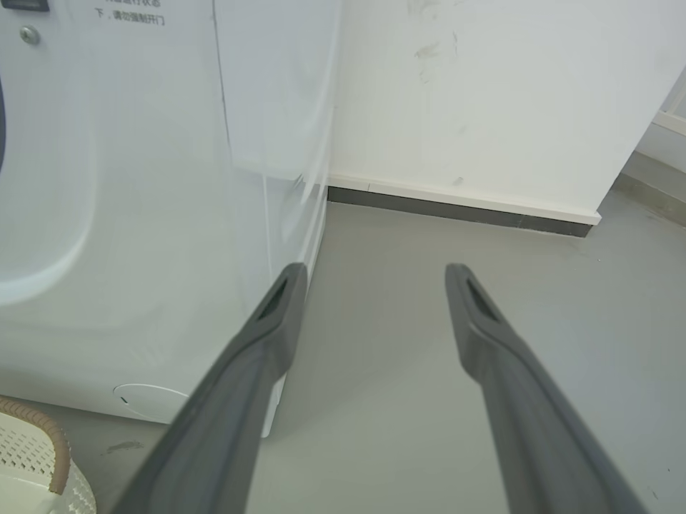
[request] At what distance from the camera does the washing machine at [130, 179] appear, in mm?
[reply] Depth: 210 mm.
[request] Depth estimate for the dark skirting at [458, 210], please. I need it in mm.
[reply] I'd estimate 883 mm.
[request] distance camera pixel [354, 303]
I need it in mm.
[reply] Close to 673 mm.
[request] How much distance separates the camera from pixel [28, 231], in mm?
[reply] The camera is 281 mm from pixel [28, 231].
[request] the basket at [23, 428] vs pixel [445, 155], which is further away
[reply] I'd go with pixel [445, 155].
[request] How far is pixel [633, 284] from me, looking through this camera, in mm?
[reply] 764 mm.
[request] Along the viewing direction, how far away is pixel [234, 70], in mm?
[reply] The depth is 182 mm.
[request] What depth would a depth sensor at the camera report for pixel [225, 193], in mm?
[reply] Roughly 209 mm from the viewpoint.
